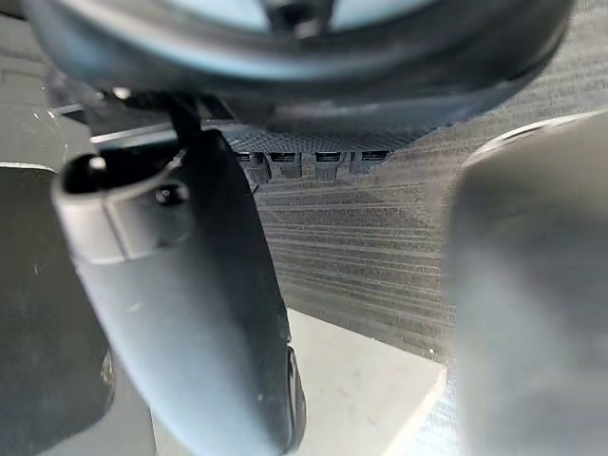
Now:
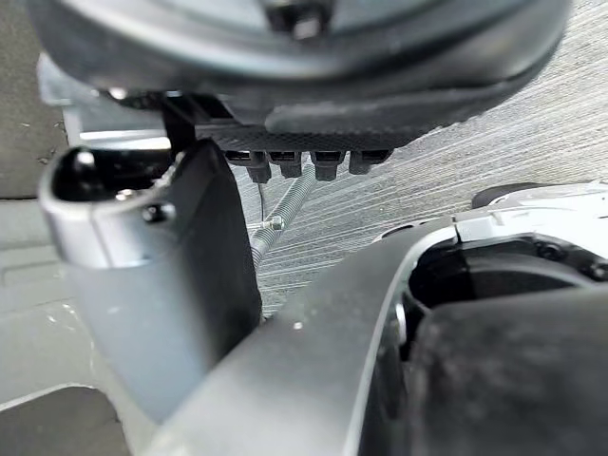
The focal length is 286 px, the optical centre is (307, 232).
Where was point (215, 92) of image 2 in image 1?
on the gripper
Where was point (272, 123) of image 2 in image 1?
on the gripper
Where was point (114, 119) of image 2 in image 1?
moved
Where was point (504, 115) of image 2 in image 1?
hidden
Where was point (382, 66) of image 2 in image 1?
on the gripper
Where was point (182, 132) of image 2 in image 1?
on the gripper
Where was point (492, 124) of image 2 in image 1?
hidden
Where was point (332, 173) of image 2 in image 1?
on the gripper
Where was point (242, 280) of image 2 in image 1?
on the gripper
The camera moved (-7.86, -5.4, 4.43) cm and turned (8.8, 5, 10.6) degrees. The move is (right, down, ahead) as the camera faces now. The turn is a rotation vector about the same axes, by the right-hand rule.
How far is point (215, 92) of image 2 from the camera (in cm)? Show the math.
In image 1: it moves with the camera, so can't triangulate
Depth by eye ≈ 5.0 cm
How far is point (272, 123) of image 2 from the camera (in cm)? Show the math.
In image 1: it moves with the camera, so can't triangulate
Depth by eye ≈ 6.3 cm
